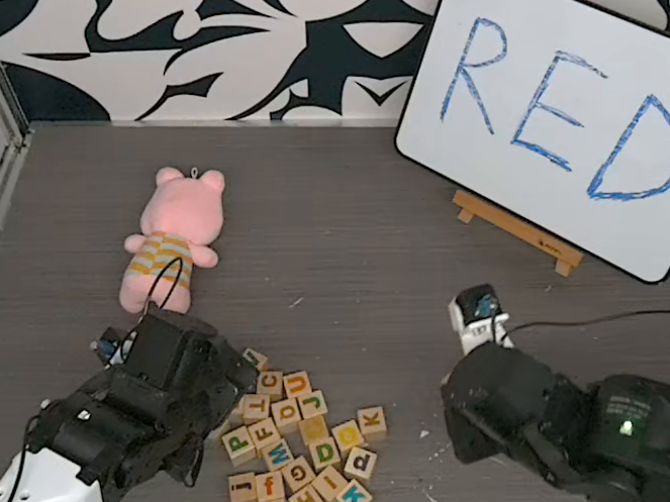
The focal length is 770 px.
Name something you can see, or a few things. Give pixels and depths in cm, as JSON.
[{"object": "whiteboard with RED text", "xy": [613, 135], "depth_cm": 95.1}, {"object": "wooden block green P", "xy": [238, 444], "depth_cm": 87.4}, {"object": "small wooden easel", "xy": [567, 256], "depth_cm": 101.9}]
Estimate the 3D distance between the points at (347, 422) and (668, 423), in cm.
44.7
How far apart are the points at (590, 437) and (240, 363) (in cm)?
35.4
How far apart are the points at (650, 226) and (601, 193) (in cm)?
7.5
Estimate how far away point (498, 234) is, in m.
1.056
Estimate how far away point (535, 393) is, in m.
0.553
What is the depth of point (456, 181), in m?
1.087
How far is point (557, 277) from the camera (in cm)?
104.9
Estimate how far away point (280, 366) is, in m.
0.950
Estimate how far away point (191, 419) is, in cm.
68.2
